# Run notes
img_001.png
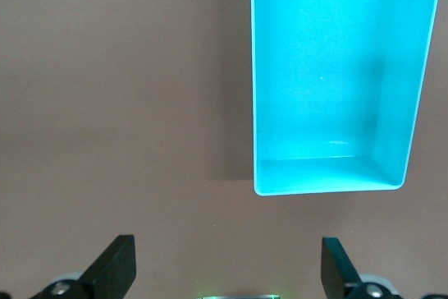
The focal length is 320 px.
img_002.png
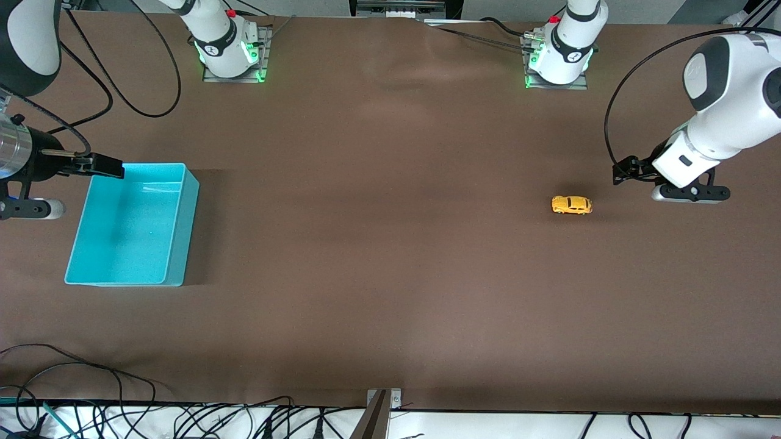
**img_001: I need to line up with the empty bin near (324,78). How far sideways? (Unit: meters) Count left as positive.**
-0.14

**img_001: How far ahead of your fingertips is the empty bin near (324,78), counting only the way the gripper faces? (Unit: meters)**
0.39

